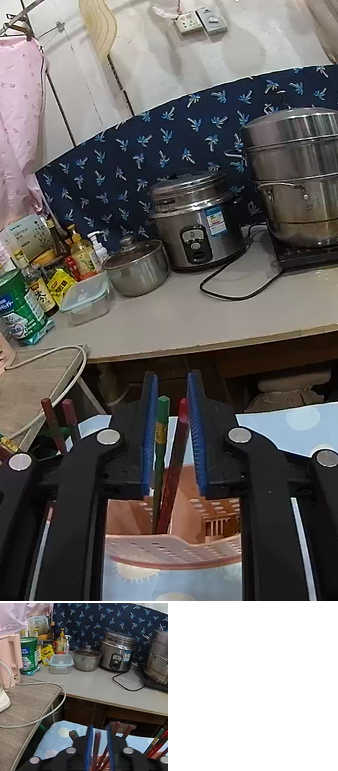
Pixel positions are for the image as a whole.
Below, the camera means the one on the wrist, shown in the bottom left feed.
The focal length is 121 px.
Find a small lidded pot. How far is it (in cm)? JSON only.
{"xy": [86, 659], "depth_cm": 71.0}
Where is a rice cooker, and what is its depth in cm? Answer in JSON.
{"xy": [117, 654], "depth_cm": 72.2}
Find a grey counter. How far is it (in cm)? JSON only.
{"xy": [103, 688], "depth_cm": 63.5}
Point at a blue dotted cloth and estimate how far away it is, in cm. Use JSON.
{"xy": [60, 739], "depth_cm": 39.0}
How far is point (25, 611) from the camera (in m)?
0.558
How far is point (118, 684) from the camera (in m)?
0.690
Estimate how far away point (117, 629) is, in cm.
87.5
